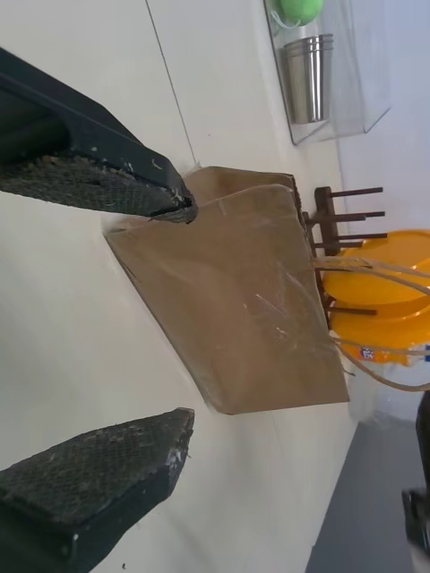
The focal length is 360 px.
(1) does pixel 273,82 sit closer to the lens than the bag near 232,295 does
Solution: Nope.
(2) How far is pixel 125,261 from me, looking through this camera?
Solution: 260 mm.
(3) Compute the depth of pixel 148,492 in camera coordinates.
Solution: 71 mm.
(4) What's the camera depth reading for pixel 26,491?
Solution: 66 mm.
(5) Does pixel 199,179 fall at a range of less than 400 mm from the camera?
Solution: Yep.
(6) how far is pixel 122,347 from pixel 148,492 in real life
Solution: 209 mm.
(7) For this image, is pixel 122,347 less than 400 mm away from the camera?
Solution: Yep.
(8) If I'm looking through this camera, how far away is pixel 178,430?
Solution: 91 mm.
